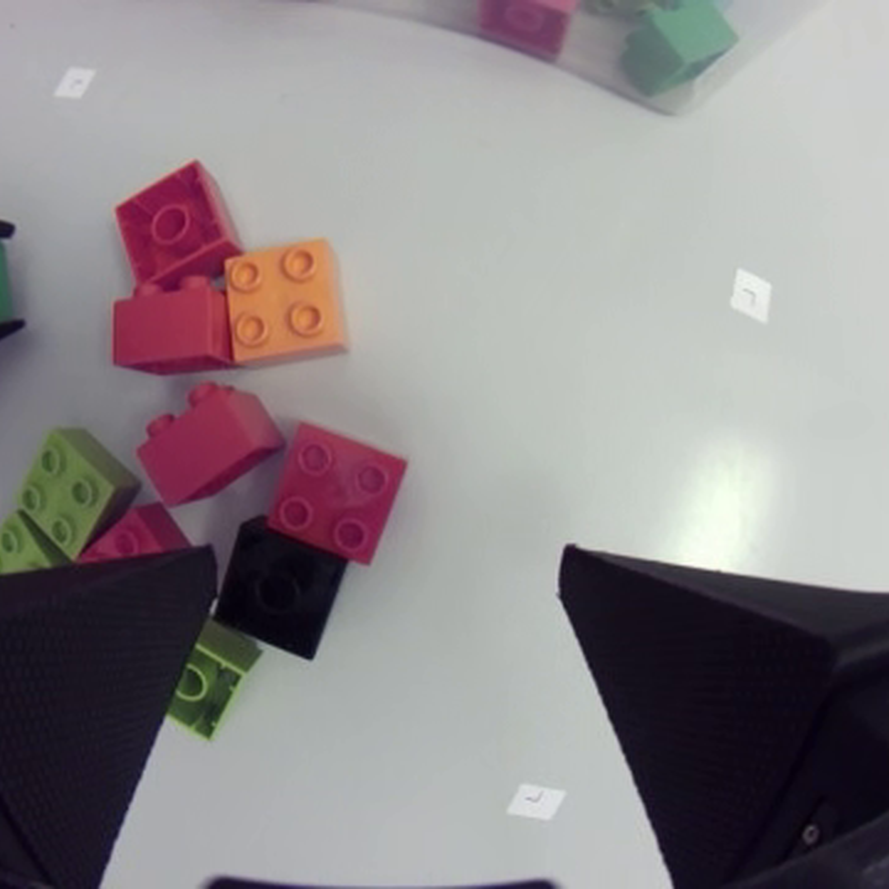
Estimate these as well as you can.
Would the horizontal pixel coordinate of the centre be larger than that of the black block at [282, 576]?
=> Yes
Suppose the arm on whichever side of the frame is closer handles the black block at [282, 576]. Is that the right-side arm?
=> No
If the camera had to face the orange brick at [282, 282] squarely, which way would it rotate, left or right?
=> Left
